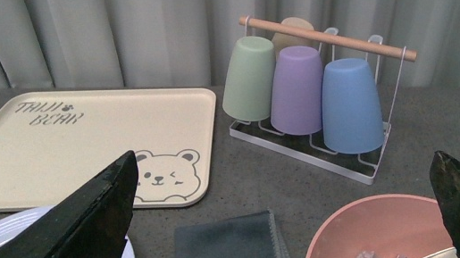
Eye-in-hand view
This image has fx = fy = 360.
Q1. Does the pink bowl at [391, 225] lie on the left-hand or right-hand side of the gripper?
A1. right

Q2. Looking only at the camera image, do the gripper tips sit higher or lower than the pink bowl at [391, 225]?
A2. higher

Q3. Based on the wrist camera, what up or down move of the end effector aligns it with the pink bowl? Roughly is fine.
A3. 9 in down

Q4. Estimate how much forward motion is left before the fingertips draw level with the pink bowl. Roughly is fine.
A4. 6 in

